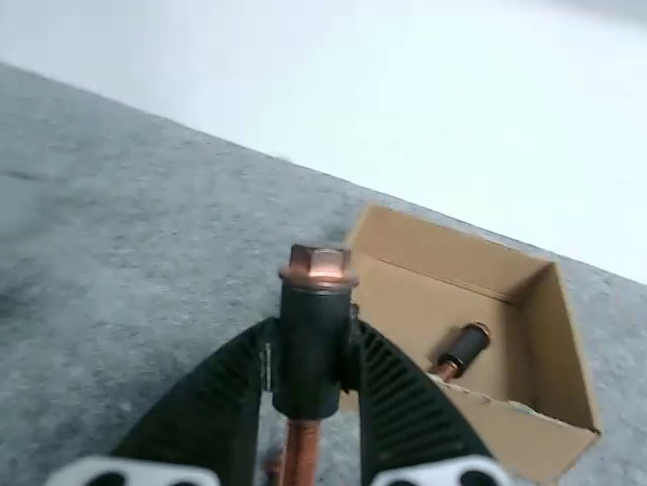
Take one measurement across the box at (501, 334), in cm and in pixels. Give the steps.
True size ≈ 21.3 cm
Opposite edges: (378, 206), (598, 436)
Size in the image = √((598 − 378)² + (436 − 206)²) = 318 px
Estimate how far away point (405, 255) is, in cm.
38.7
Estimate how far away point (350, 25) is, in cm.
45.1
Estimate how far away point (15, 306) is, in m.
0.262
